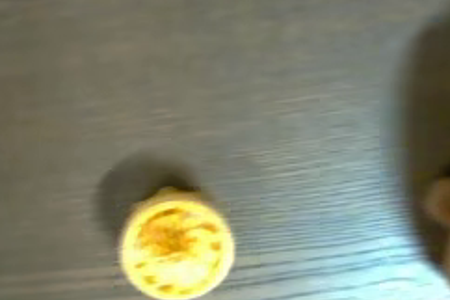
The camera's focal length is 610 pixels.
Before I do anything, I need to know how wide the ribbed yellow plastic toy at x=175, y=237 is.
That'd be about 5.4 cm.

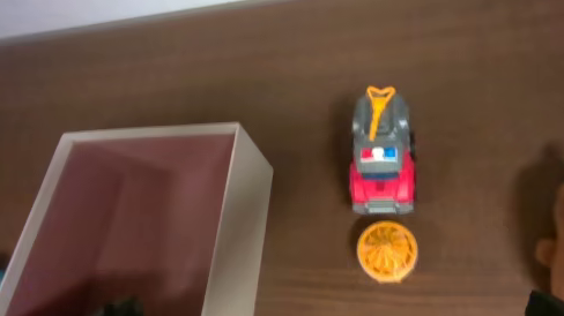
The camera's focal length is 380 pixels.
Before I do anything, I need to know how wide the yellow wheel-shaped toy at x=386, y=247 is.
That'd be about 5.1 cm.

